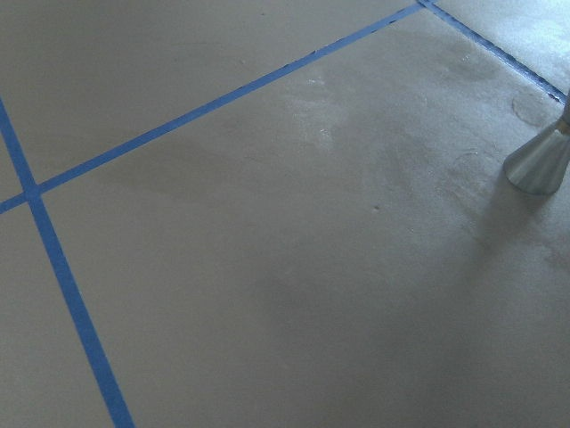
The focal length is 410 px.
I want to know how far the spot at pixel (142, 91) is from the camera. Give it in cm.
36.9
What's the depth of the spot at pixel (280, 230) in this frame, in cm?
29.4
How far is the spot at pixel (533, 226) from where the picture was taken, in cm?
28.7
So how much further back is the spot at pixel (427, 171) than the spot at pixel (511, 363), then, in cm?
7.0
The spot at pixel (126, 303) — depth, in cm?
27.1
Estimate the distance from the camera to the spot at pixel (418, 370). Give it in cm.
24.4
